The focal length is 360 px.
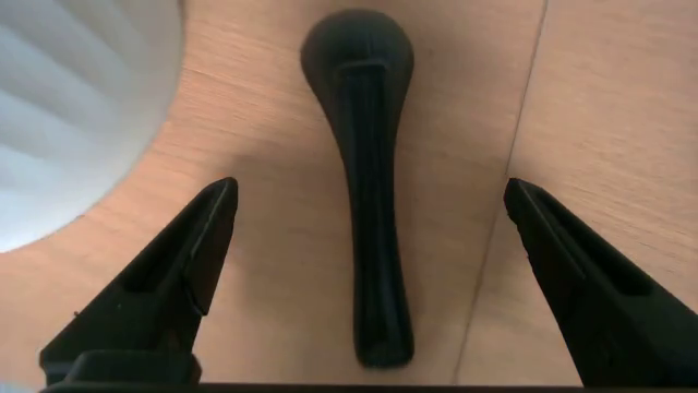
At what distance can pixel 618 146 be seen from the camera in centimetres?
14.7

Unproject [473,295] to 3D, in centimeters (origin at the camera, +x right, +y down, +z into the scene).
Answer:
(5.4, 4.3, 15.3)

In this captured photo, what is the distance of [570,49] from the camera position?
14.9 cm

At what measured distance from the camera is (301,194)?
15.5 centimetres

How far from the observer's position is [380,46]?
146mm

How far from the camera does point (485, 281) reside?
6.02 inches

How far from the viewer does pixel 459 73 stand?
0.152 metres

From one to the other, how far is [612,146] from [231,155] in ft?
0.529

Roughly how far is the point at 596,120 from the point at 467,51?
60 mm

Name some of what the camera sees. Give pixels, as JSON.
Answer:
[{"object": "black spoon", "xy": [369, 197]}]

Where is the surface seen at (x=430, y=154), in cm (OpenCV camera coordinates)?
(3.5, -1.8, 15.3)

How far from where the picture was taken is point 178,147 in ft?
0.522

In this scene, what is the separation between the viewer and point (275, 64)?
0.156 meters

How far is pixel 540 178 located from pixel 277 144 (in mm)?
112

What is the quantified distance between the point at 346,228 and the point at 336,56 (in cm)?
7.2
